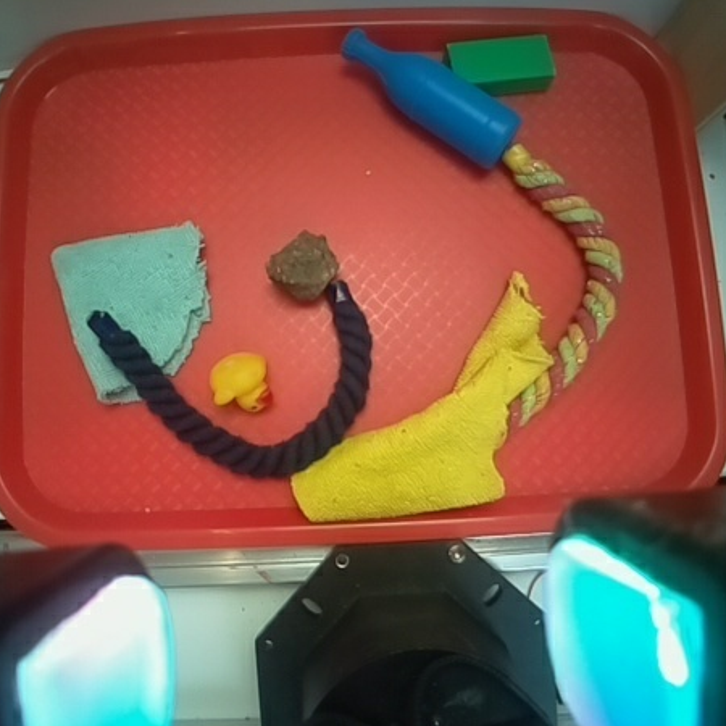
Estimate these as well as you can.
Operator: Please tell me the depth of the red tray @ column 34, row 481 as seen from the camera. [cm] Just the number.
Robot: 29.2
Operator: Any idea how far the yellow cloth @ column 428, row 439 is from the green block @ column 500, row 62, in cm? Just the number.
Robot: 22.7
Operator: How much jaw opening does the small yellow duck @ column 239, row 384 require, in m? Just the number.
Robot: 0.031
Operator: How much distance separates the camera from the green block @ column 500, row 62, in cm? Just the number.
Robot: 30.5
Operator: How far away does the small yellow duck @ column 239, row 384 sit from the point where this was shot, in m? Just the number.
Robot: 0.287
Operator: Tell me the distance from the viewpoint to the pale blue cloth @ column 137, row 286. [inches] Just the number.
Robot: 11.6
